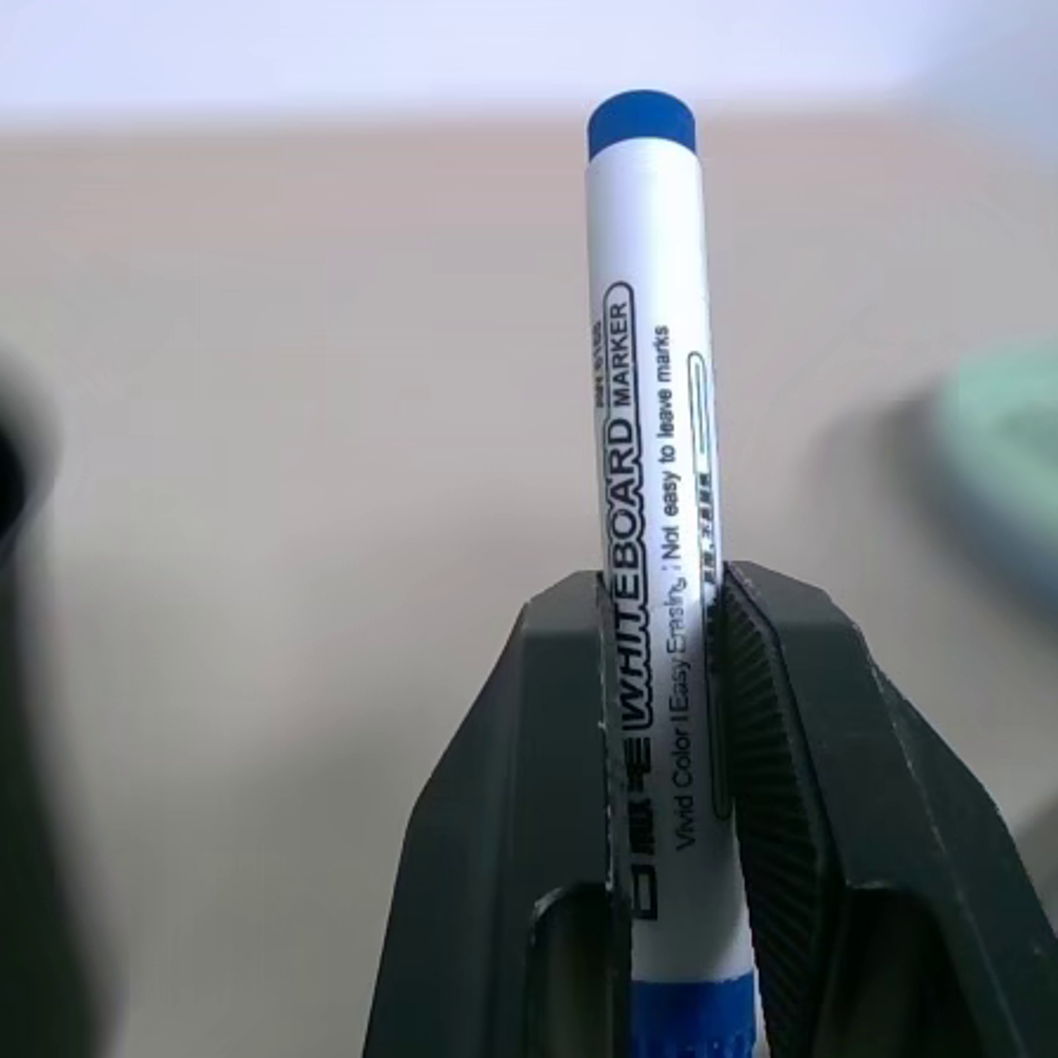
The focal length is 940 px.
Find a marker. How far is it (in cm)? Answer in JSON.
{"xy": [646, 260], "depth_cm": 9.8}
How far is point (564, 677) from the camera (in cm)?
7.3
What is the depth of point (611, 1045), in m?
0.06
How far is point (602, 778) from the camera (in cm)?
6.4
